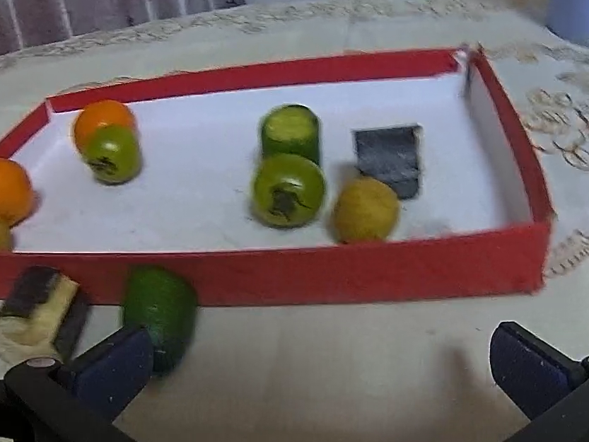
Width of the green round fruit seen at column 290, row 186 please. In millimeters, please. approximately 33 mm
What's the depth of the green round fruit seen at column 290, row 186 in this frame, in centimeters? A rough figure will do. approximately 23 cm
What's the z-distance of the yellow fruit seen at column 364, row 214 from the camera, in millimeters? approximately 220 mm
